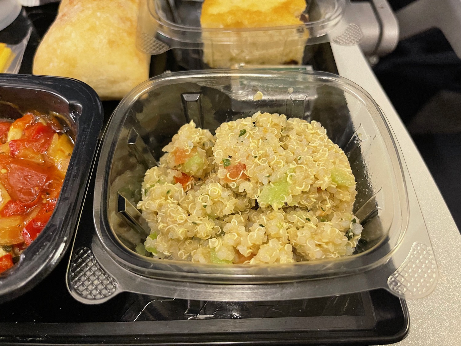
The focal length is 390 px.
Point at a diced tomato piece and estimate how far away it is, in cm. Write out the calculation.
Position in the image: (32, 140)
Endpoints: (9, 152), (52, 130)
Size in the image = √((52 − 9)² + (152 − 130)²) = 48 px
Actual size ≈ 1.9 cm
Depth = focal length × actual size ÷ size in the image = 390 × 1.9 ÷ 48 = 15.4 cm
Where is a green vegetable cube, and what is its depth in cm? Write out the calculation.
Position in the image: (274, 193)
Endpoints: (258, 202), (289, 184)
Size in the image = √((289 − 258)² + (202 − 184)²) = 36 px
Actual size ≈ 1.2 cm
Depth = focal length × actual size ÷ size in the image = 390 × 1.2 ÷ 36 = 13.0 cm
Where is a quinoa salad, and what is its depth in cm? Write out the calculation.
Position in the image: (250, 194)
Endpoints: (138, 204), (355, 191)
Size in the image = √((355 − 138)² + (204 − 191)²) = 217 px
Actual size ≈ 7.7 cm
Depth = focal length × actual size ÷ size in the image = 390 × 7.7 ÷ 217 = 13.8 cm
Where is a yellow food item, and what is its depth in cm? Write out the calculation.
Position in the image: (61, 152)
Endpoints: (57, 133), (62, 176)
Size in the image = √((62 − 57)² + (176 − 133)²) = 43 px
Actual size ≈ 1.7 cm
Depth = focal length × actual size ÷ size in the image = 390 × 1.7 ÷ 43 = 15.4 cm
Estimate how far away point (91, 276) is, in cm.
11.9
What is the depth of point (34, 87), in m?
0.156
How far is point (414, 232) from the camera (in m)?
0.123
